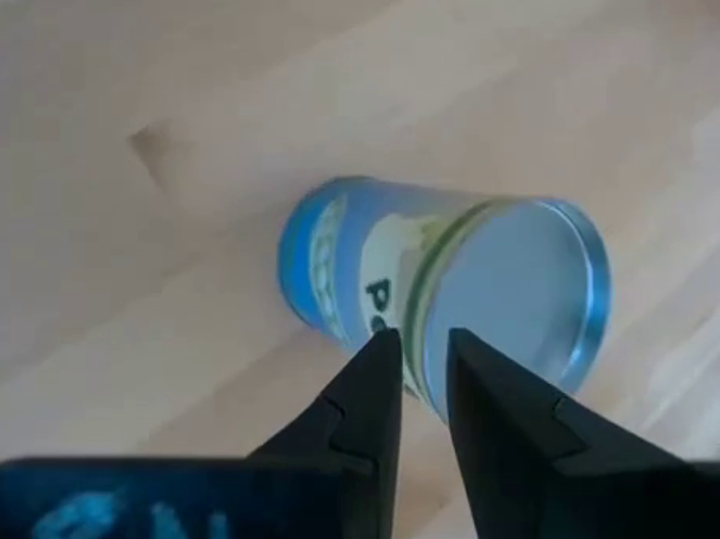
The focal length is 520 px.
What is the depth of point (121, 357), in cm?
18.0
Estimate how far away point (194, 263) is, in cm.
18.6
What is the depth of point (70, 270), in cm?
16.6
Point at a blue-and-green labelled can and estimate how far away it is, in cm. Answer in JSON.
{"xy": [444, 282], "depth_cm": 12.7}
